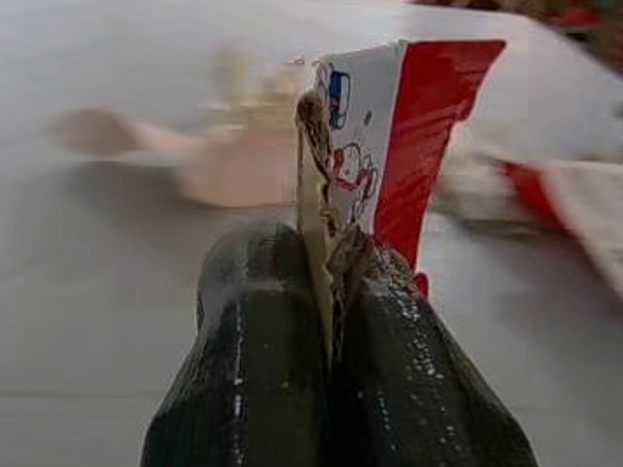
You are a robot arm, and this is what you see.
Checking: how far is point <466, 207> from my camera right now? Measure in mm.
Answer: 415
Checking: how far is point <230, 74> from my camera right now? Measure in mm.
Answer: 465
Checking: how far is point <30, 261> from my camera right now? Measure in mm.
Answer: 311
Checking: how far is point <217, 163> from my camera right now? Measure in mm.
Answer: 351
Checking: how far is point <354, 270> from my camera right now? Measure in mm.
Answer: 81
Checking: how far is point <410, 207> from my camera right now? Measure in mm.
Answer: 159
